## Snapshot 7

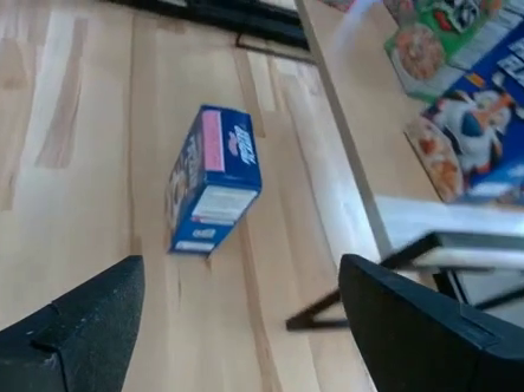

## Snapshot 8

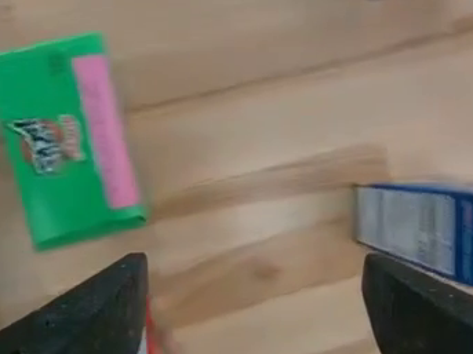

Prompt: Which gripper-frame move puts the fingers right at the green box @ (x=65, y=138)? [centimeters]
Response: 6.2 to the left, then 2.1 up, then 5.4 forward

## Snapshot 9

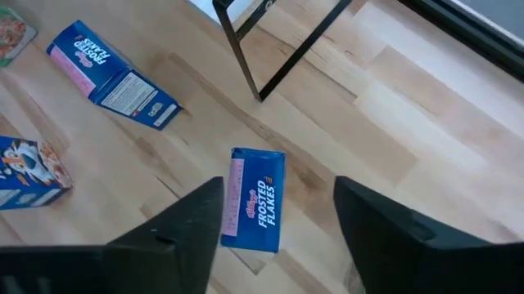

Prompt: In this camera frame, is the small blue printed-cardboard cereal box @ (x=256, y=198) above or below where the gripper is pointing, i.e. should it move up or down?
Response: down

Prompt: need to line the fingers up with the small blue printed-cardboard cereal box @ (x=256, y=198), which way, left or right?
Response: left

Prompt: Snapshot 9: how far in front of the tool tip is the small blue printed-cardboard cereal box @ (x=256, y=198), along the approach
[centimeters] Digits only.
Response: 6.3

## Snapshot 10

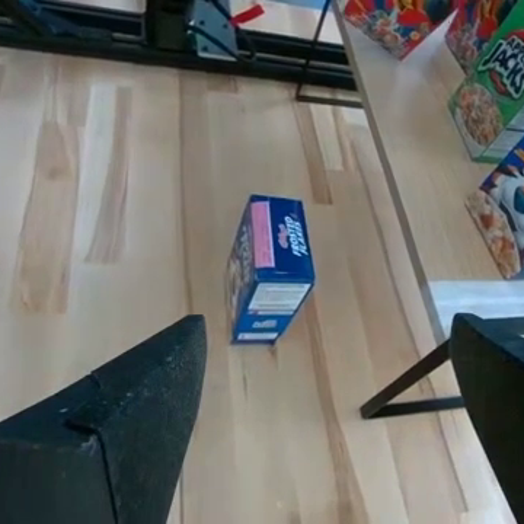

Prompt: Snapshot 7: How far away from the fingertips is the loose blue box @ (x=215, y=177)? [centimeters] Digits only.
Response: 15.5

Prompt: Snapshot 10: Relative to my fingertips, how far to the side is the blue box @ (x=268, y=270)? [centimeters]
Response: 2.8 to the left

